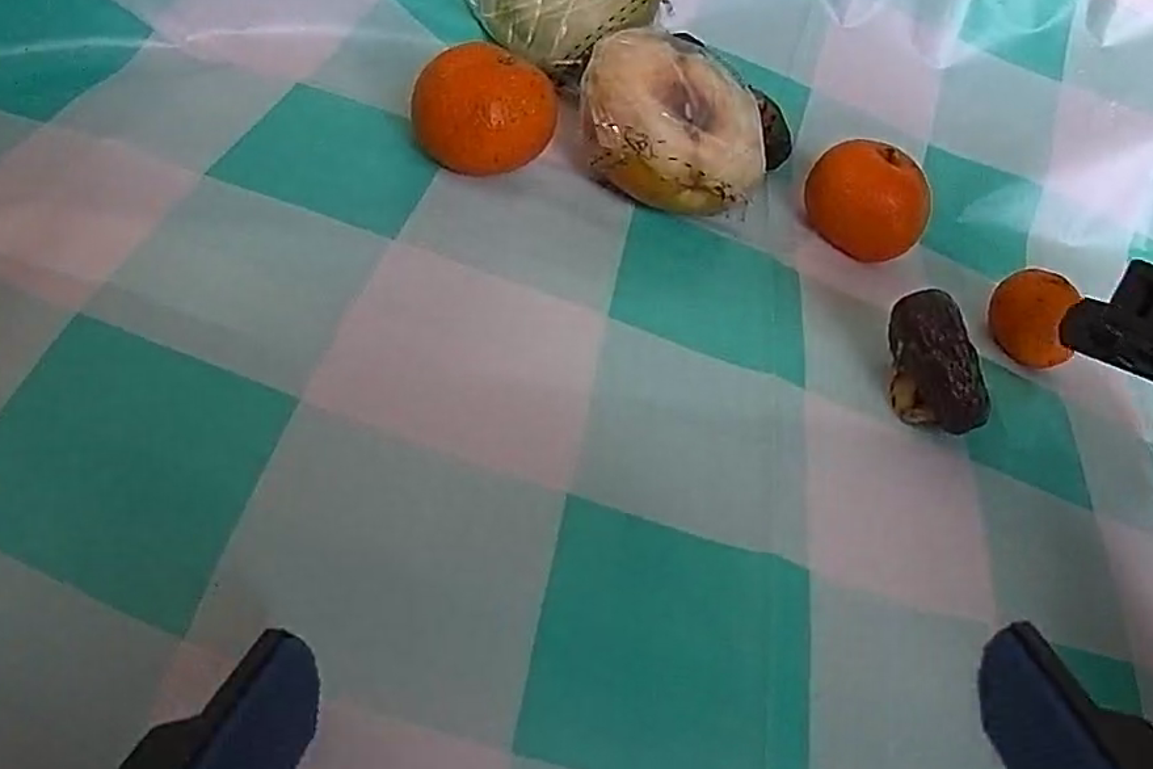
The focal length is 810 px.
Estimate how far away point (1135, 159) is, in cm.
31.4
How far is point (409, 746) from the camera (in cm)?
11.7
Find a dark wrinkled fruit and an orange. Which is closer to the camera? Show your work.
Dark wrinkled fruit: pixel (934, 385), depth ~ 21.0 cm
Orange: pixel (869, 196), depth ~ 25.4 cm
Comparison: 21.0 < 25.4
Closer to the camera: dark wrinkled fruit
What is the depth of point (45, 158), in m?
0.161
